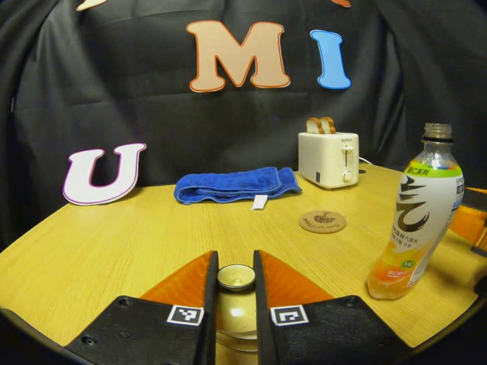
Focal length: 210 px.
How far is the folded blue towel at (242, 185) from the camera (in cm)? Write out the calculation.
Physical size ≈ 36.6 cm
Endpoints: (173, 192), (296, 181)
Apparent size = √((296 − 173)² + (192 − 181)²) = 123 px
Depth = focal length × physical size ÷ apparent size = 210 × 36.6 ÷ 123 = 62.5 cm
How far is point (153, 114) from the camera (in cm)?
69.7
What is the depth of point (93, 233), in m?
0.33
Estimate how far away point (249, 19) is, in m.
0.62
